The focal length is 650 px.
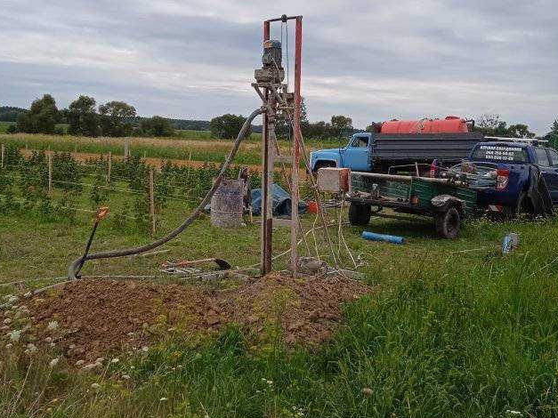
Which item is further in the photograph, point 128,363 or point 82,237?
point 82,237

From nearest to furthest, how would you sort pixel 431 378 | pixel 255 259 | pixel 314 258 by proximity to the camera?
pixel 431 378
pixel 314 258
pixel 255 259

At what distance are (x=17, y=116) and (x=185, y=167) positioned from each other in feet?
166

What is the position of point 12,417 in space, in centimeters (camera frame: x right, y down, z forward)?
(-162, 126, 401)

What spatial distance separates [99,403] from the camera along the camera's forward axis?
4.02 m

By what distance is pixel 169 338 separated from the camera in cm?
492

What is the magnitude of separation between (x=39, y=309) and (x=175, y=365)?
6.46ft

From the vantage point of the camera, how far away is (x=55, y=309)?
19.4 ft

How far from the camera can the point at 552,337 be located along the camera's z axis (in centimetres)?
495

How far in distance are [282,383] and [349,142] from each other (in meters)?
18.0

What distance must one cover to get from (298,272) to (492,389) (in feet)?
10.5

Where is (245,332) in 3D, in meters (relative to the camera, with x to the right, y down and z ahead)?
(-0.27, 0.96, 5.17)

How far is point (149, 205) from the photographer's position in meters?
14.4

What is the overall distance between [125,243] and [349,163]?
452 inches

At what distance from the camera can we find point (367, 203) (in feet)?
39.9

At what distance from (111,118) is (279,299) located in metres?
67.0

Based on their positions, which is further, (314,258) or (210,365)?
(314,258)

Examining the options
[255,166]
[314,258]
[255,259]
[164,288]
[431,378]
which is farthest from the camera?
[255,166]

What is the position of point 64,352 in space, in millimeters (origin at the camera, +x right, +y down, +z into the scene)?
(-1698, 1132, 5201)

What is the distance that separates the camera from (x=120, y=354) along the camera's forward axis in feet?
16.3

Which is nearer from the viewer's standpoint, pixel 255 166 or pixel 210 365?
pixel 210 365

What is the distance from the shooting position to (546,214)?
12635mm

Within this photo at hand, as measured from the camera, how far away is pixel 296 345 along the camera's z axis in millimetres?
4873
